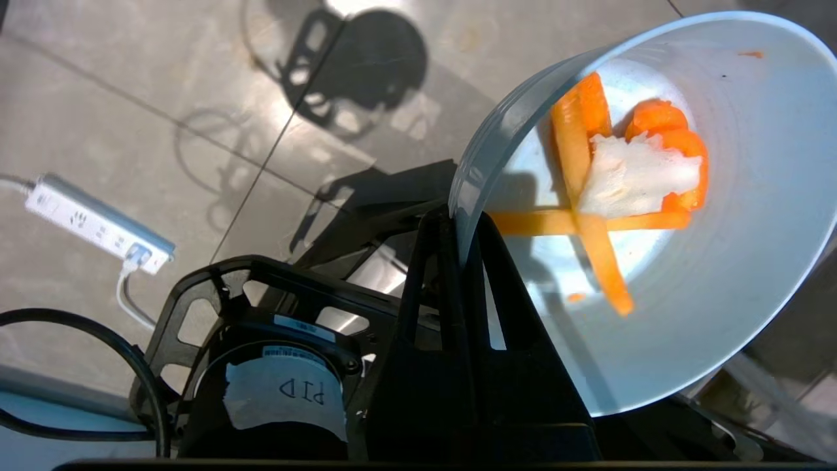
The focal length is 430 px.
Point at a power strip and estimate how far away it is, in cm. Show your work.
Pixel: (59, 201)
Edges: (92, 243), (111, 207)
Size in pixels = √((111 − 92)² + (243 − 207)²) = 41 px
Actual size ≈ 6.7 cm
Depth = focal length × actual size ÷ size in pixels = 430 × 6.7 ÷ 41 = 70.3 cm
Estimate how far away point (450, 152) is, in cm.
77.3
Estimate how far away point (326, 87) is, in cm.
68.2
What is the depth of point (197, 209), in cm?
74.4
